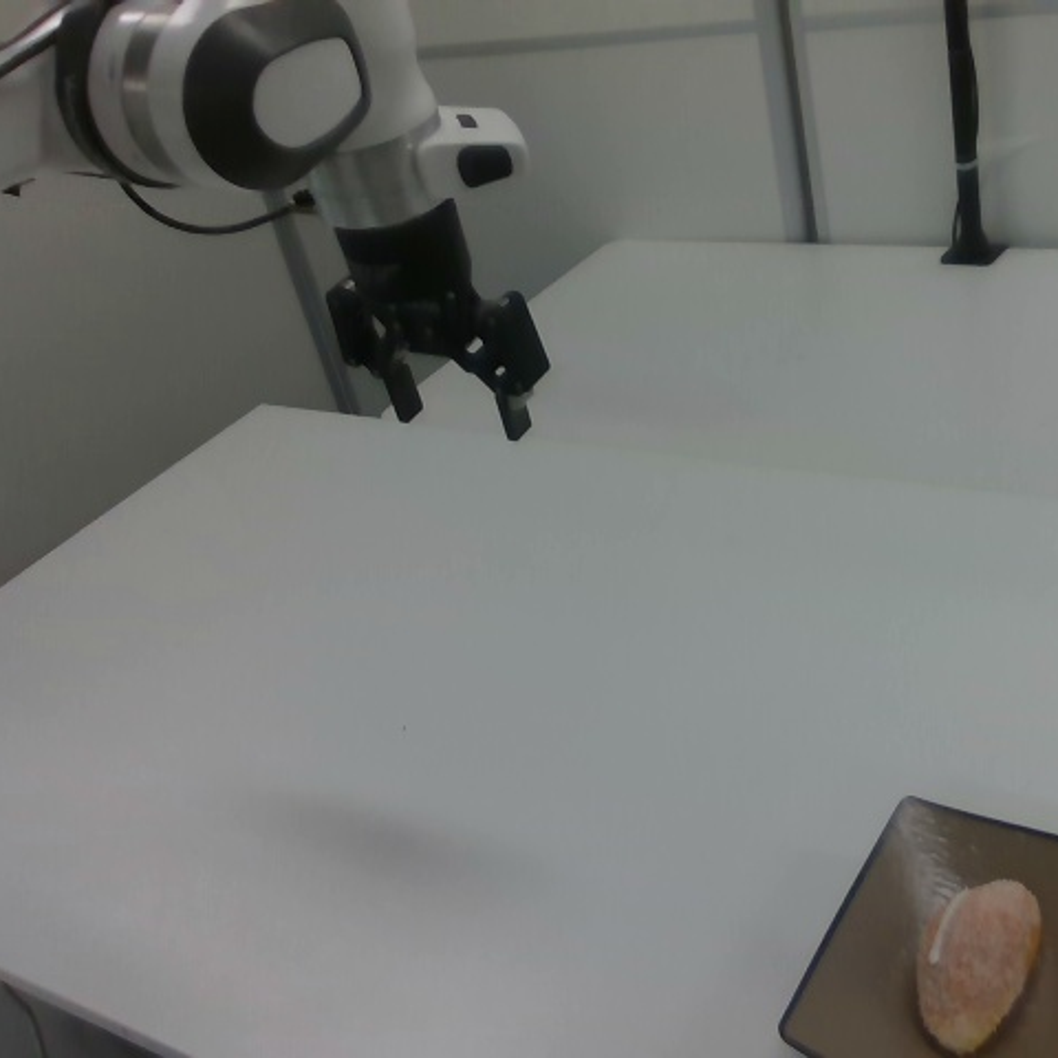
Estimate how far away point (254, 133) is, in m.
0.666
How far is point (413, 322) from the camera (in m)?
0.865
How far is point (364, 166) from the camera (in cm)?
76.1
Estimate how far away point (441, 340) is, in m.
0.853
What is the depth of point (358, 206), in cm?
77.7
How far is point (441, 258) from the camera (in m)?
0.818
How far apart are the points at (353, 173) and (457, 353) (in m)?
0.137
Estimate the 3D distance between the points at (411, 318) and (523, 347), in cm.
7.9
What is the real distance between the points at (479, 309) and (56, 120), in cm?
25.5
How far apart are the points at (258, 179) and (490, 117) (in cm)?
17.8
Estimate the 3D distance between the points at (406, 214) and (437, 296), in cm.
6.6
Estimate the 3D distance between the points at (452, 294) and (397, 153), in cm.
10.0
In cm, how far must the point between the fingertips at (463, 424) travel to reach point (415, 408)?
4.3
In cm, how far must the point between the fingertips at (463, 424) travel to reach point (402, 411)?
4.5
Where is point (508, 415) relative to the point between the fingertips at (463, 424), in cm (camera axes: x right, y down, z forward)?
3.6, -0.3, -4.1
